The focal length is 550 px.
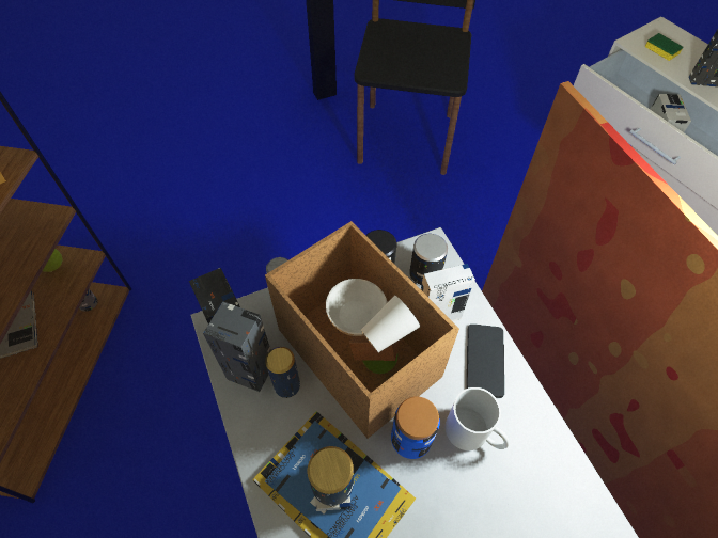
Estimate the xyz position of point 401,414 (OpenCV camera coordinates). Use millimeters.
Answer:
(73, 252, 944)

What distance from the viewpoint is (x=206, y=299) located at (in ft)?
3.372

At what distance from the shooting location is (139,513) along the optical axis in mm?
1684

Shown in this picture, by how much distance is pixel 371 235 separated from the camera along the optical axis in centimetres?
118.3

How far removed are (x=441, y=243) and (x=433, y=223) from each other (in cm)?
114.3

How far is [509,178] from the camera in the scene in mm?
2440

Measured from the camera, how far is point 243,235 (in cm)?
225.9

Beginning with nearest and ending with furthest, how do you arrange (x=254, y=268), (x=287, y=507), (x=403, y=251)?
1. (x=287, y=507)
2. (x=403, y=251)
3. (x=254, y=268)

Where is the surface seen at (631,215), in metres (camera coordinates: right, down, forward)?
(0.523, -0.103, 1.031)

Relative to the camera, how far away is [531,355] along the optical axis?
161.3 centimetres

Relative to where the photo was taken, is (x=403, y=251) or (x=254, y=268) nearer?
(x=403, y=251)

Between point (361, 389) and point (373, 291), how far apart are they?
23.7 centimetres

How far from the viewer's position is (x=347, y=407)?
40.95 inches

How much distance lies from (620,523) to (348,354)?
0.592 m

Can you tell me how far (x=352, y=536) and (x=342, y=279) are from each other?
0.507 m

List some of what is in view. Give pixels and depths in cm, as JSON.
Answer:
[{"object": "can", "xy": [427, 256], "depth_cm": 115.3}, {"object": "cup", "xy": [390, 325], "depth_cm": 94.9}, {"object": "phone", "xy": [485, 359], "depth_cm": 113.6}]

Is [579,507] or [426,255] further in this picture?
[426,255]

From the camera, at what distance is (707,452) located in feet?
3.447
